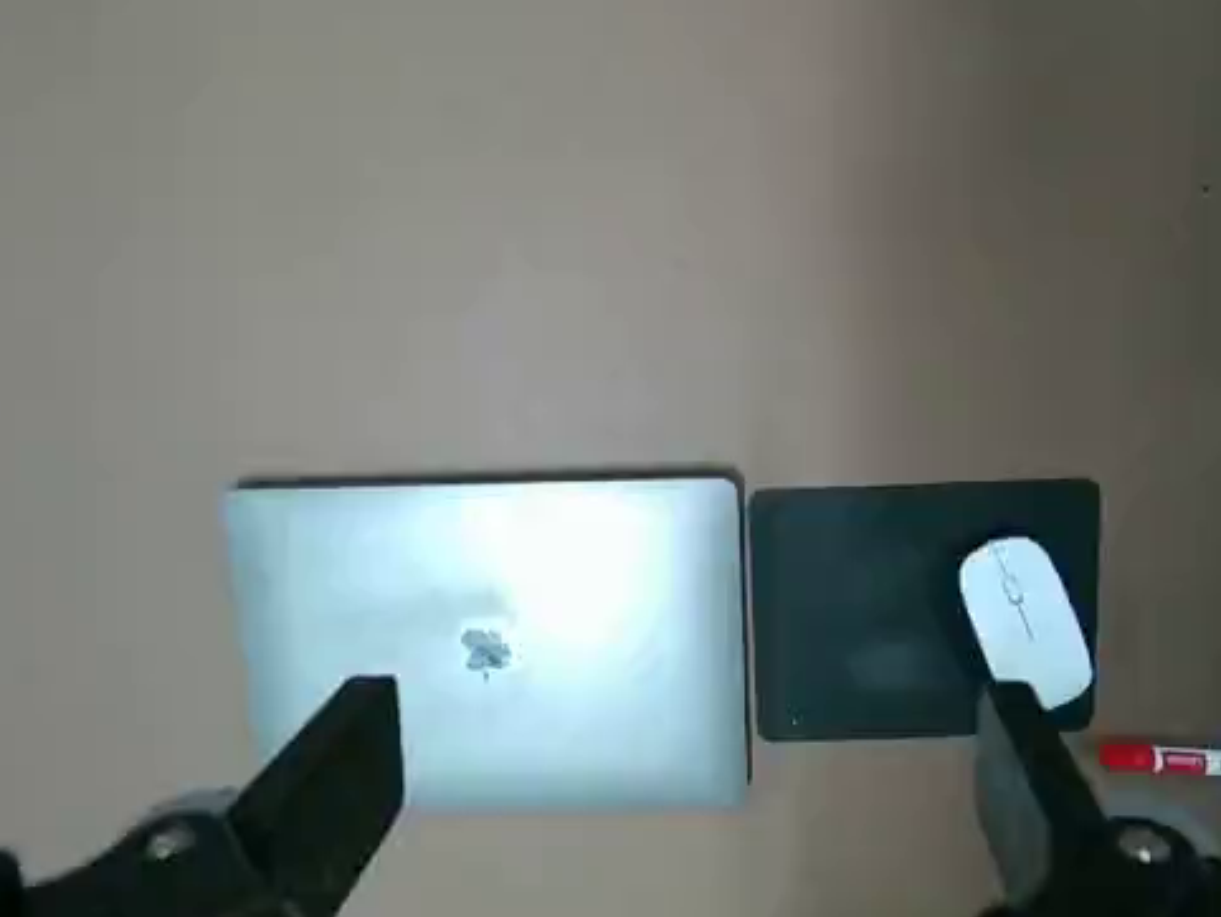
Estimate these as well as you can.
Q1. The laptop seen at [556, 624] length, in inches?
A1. Approximately 12.0 in.

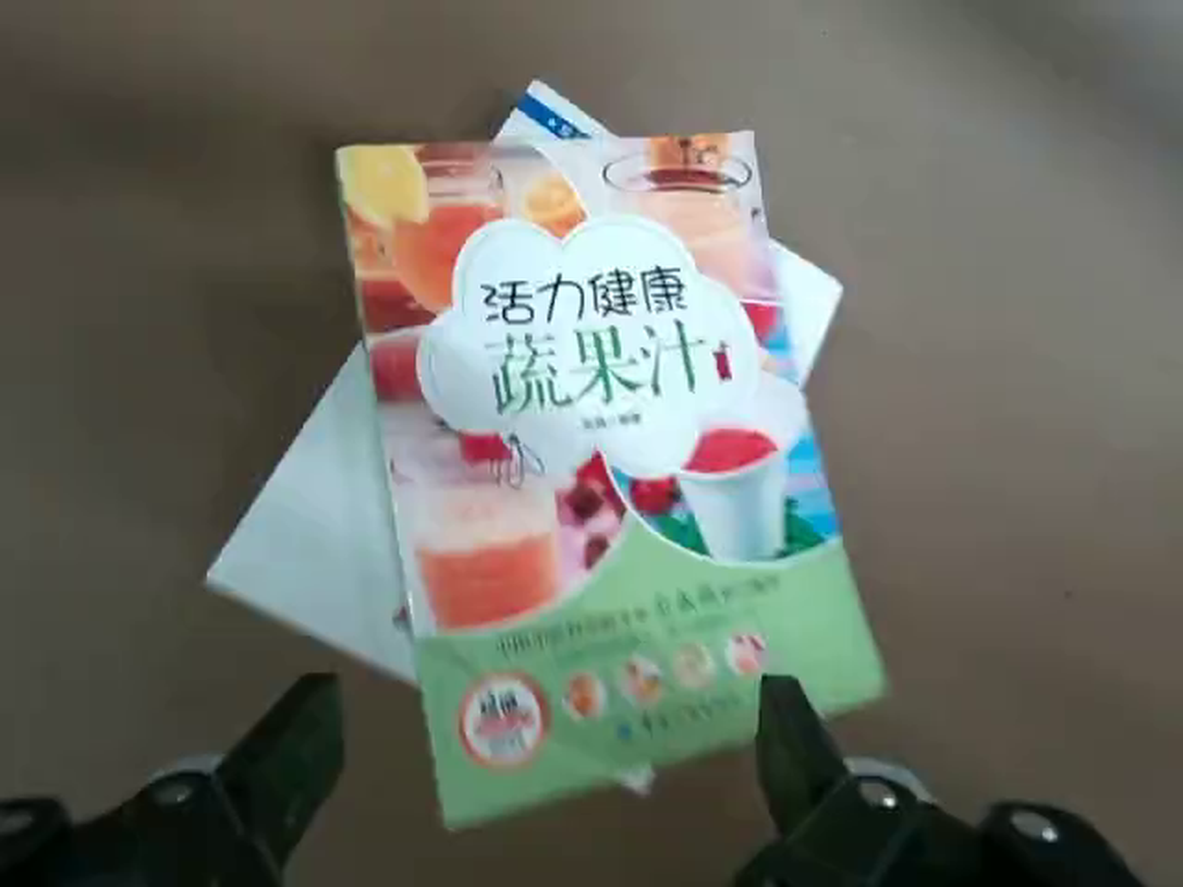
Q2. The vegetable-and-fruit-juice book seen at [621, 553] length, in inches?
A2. Approximately 9.9 in.

